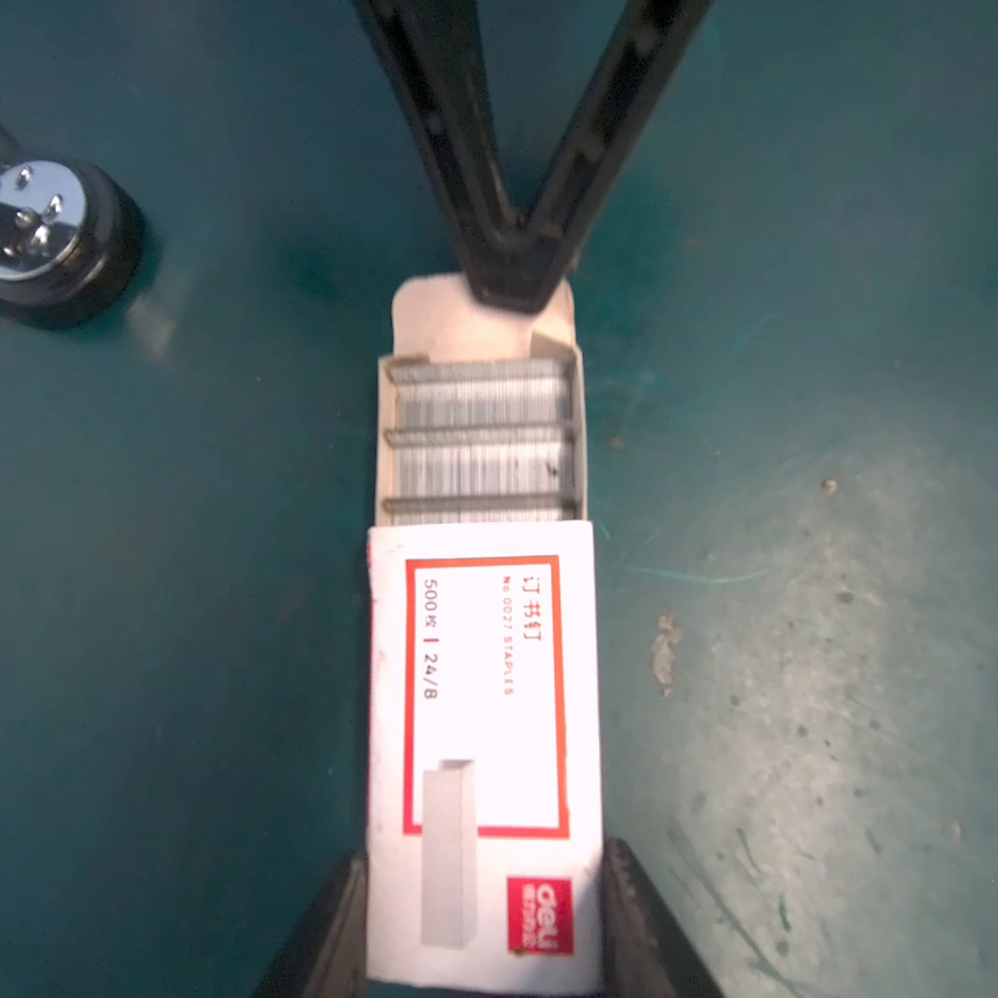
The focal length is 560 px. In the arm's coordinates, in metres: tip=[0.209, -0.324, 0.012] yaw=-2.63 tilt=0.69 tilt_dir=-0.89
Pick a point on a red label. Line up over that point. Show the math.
Red label: at (540, 917)
Where the gripper would land: (481, 861)
Offset right in the image ≈ 0.010 m
Offset up in the image ≈ -0.005 m
Image right, in the arm's axes = (cos(yaw), sin(yaw)) = (cos(-2.63), sin(-2.63)) = (-0.872, -0.490)
Image up, in the arm's axes = (-sin(yaw), cos(yaw)) = (0.490, -0.872)
Move = offset right * image right + offset up * image up = 0.010 * (-0.872, -0.490) + (-0.005) * (0.490, -0.872) = (-0.011, -0.001) m
Goal = tip + move = (0.209, -0.324) + (-0.011, -0.001) = (0.198, -0.325) m
Length of the move = sqrt((-0.011)^2 + (-0.001)^2) = 0.011 m
Already lined up (within 0.02 m)? 0.011 < 0.02, so yes
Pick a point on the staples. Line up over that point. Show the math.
Staples: at (479, 441)
Where the gripper would land: (481, 861)
Offset right in the image ≈ 0.000 m
Offset up in the image ≈ 0.069 m
Image right, in the arm's axes = (cos(yaw), sin(yaw)) = (cos(-2.63), sin(-2.63)) = (-0.872, -0.490)
Image up, in the arm's axes = (-sin(yaw), cos(yaw)) = (0.490, -0.872)
Move = offset right * image right + offset up * image up = 0.000 * (-0.872, -0.490) + 0.069 * (0.490, -0.872) = (0.034, -0.060) m
Goal = tip + move = (0.209, -0.324) + (0.034, -0.060) = (0.243, -0.384) m
Length of the move = sqrt(0.034^2 + (-0.060)^2) = 0.069 m
Already lined up (within 0.02 m)? 0.069 >= 0.02, so no
